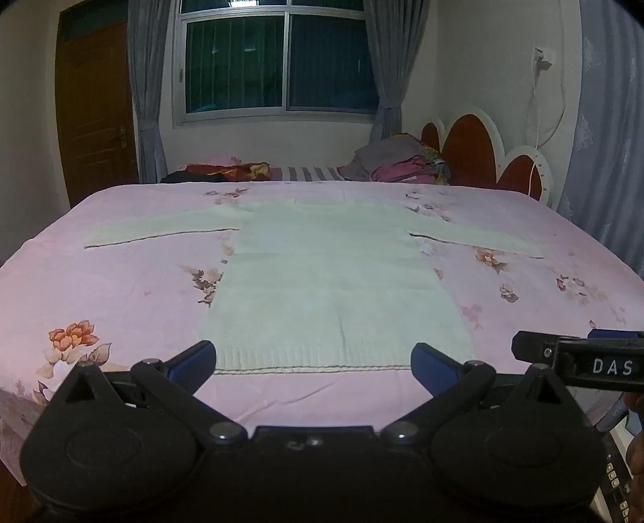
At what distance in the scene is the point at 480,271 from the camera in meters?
0.54

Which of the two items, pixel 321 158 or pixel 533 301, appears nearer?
pixel 533 301

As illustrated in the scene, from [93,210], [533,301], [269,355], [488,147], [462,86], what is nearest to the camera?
[269,355]

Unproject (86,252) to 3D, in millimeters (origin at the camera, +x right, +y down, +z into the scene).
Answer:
(-492, -48, 497)

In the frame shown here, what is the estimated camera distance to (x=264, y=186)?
88.3 cm

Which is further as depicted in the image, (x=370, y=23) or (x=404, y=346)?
(x=370, y=23)

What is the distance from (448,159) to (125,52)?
2.63 meters

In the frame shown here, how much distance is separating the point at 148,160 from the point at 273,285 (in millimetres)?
2101

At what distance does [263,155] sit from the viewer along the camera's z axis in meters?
2.24

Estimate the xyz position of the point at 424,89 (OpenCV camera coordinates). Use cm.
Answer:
(89.2, -154.2, 204.2)

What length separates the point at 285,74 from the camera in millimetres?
1960

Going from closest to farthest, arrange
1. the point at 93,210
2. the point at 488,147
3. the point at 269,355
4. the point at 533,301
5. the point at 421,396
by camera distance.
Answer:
the point at 421,396 → the point at 269,355 → the point at 533,301 → the point at 93,210 → the point at 488,147

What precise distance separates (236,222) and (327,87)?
196.7 centimetres

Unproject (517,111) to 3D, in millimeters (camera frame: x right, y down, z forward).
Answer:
(1092, -892, 1188)

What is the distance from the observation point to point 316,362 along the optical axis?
1.136 ft

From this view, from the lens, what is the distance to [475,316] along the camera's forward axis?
428 millimetres

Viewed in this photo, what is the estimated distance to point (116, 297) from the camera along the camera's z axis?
1.312 feet

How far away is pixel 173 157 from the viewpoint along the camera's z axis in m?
2.09

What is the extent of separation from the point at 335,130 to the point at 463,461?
8.125 ft

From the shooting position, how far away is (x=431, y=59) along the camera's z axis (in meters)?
1.90

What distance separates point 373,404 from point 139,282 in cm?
40.3

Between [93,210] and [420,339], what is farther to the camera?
[93,210]

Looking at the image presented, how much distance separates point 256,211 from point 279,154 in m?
1.73
